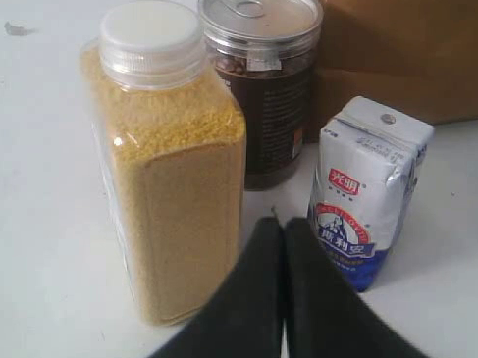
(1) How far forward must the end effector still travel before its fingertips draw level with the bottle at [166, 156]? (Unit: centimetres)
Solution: 5.8
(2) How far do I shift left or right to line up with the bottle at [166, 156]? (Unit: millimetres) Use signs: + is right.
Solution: -42
